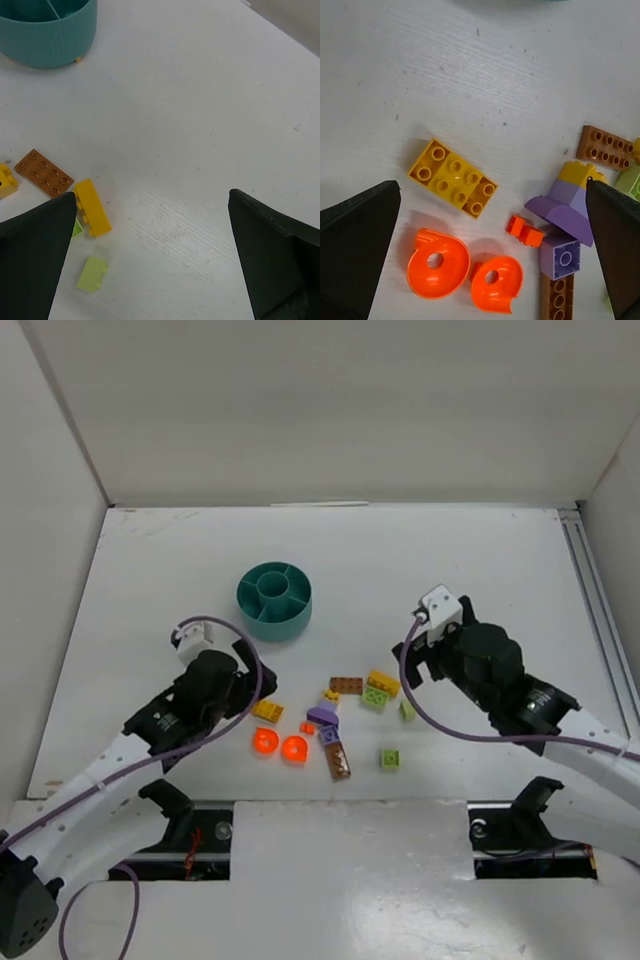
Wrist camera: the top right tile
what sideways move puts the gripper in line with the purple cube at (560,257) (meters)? Approximately 0.057 m to the right.
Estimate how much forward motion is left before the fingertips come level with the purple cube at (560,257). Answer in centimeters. I'd say 2.1 cm.
